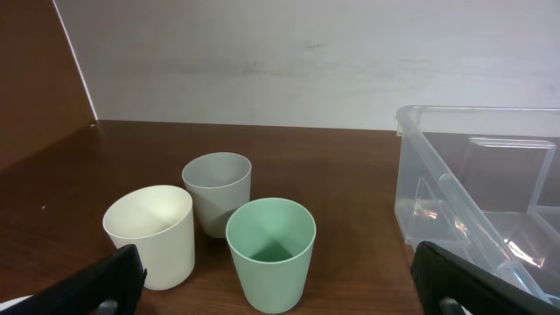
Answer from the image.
Does reaching the container at column 485, row 158 mean moving the hand left or right?
A) left
B) right
B

The gripper needs to line up with the green cup at column 271, row 230; what side-to-side move does that take?
left: 9 mm

Would moving the gripper 400 mm in its pointing direction leave it still before the green cup at column 271, row 230?
A) Yes
B) No
B

What distance along the pointing axis separates the jaws from the container at column 485, row 158?
A) 2378 mm
B) 516 mm
C) 1107 mm
D) 240 mm
D

